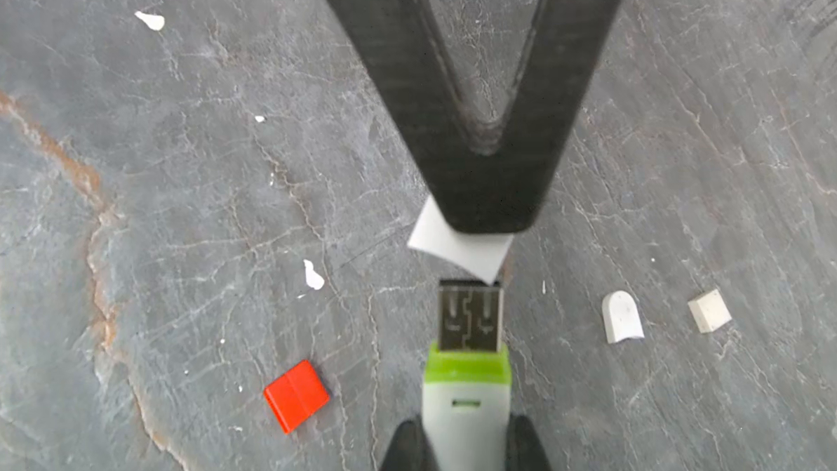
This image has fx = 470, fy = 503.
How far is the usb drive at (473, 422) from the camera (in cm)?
8.8
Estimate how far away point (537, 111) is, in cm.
7.1
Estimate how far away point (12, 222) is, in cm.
15.3
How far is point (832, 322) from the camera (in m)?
0.29
